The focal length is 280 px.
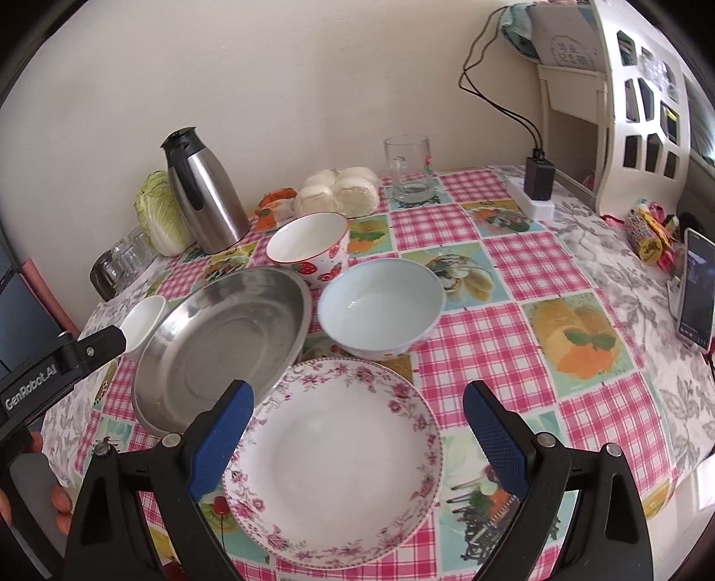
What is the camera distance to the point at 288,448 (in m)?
0.214

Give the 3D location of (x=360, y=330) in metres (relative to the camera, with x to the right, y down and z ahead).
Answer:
(0.004, 0.023, 0.262)

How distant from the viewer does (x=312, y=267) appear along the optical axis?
314mm

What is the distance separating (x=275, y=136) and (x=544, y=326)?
646 mm

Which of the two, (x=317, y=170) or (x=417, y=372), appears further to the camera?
(x=317, y=170)

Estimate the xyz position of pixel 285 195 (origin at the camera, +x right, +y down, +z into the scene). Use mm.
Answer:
(-154, -243, 546)

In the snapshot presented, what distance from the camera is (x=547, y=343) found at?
8.91 inches

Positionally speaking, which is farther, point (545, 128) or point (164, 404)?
point (545, 128)

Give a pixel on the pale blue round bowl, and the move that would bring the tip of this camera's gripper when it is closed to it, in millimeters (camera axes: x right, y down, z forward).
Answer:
(382,309), offset (26, -35, 146)

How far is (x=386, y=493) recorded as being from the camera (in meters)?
0.171

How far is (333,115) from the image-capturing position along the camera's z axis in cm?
50.8

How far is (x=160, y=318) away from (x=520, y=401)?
431 millimetres

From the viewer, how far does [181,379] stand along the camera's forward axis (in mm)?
262

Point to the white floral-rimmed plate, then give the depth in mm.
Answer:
(333, 461), 199 mm

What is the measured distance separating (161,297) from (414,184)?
459 mm

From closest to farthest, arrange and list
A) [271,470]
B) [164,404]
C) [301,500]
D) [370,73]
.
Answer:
1. [301,500]
2. [271,470]
3. [164,404]
4. [370,73]

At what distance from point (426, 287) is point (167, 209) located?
1.879 feet

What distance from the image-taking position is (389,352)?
0.689 feet

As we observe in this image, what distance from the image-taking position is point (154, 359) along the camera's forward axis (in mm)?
270

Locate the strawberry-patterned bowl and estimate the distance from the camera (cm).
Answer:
(309,246), 39.8 cm
